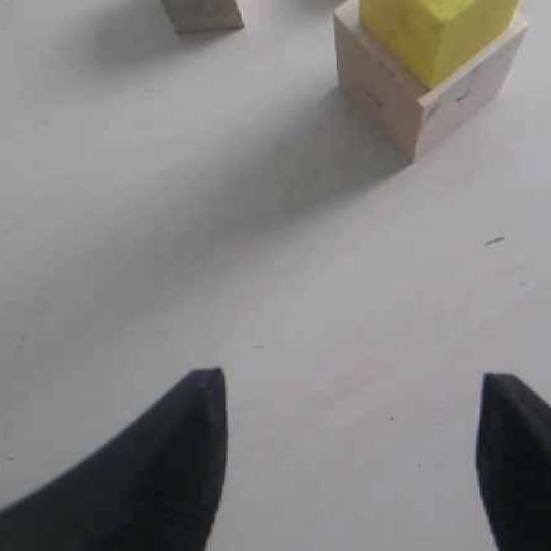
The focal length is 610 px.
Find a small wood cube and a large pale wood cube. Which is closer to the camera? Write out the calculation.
Small wood cube: pixel (199, 5), depth ≈ 41.6 cm
Large pale wood cube: pixel (417, 117), depth ≈ 35.4 cm
Comparison: 35.4 < 41.6
Closer to the camera: large pale wood cube
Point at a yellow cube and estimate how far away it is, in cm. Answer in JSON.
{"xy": [436, 24], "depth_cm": 28.9}
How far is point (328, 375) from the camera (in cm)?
38.2
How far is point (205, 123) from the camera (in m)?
0.427
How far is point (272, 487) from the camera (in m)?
0.367
